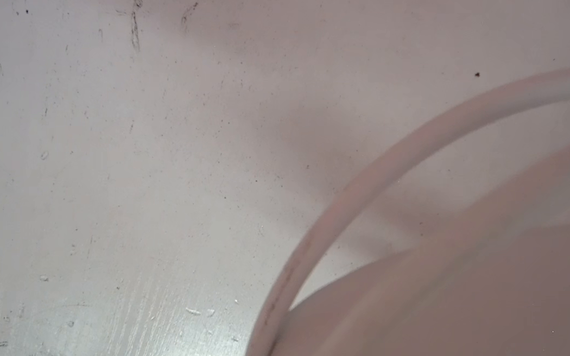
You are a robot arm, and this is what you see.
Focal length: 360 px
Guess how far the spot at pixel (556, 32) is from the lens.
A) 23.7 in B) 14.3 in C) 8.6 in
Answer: C)
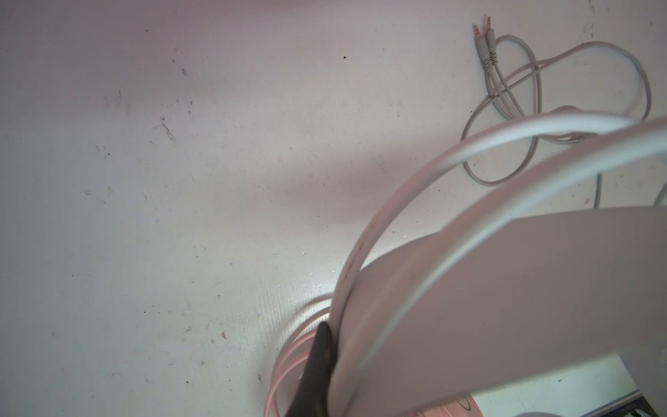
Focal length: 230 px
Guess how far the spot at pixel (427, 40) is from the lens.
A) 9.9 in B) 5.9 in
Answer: A)
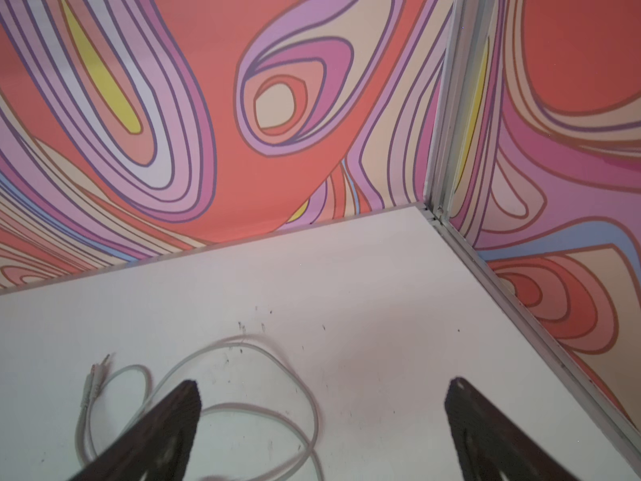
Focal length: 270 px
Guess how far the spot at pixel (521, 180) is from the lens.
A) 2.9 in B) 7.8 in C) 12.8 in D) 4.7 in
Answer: C)
